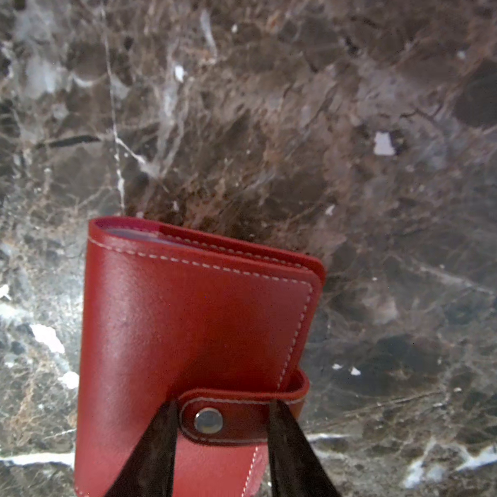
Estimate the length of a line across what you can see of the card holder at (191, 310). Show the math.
Actual size ~ 7.0 cm
Edges: (80, 355), (298, 367)
Size in pixels = sqrt((298 - 80)**2 + (367 - 355)**2) = 218 px
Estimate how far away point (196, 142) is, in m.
0.090
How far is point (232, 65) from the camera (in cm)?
8.3
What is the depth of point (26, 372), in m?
0.116
